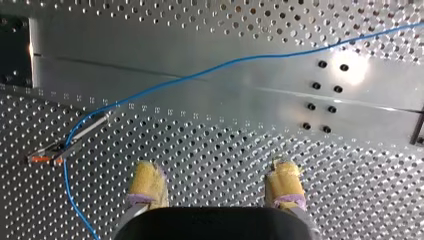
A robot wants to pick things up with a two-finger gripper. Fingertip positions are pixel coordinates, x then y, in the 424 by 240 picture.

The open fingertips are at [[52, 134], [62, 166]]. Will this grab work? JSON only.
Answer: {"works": true}

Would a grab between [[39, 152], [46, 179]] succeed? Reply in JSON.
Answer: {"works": false, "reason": "finger_hits_object"}

